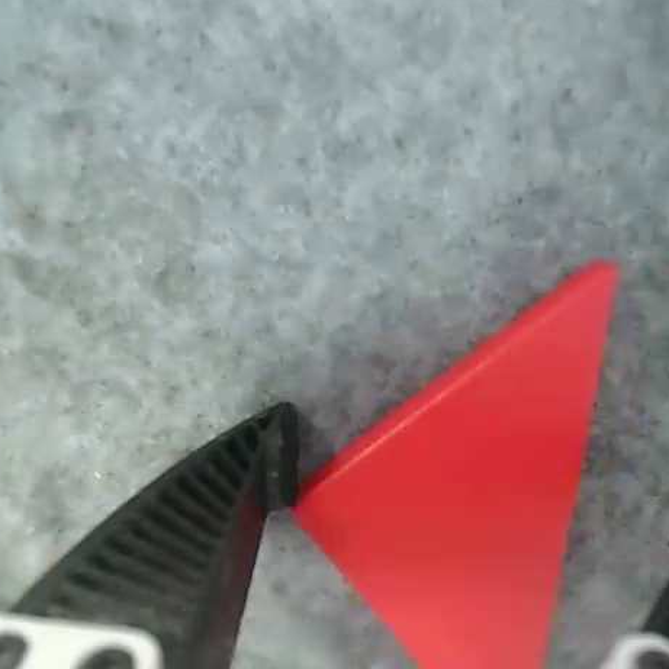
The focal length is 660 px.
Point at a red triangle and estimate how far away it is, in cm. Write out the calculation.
Pixel: (443, 510)
Edges: (364, 435), (577, 477)
Size in pixels = sqrt((577 - 364)^2 + (477 - 435)^2) = 217 px
Real size: about 3.8 cm
Distance = focal length * real size / size in pixels = 660 * 3.8 / 217 = 11.6 cm
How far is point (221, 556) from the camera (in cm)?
8.8
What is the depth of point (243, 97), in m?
0.111
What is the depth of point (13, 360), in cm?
12.0
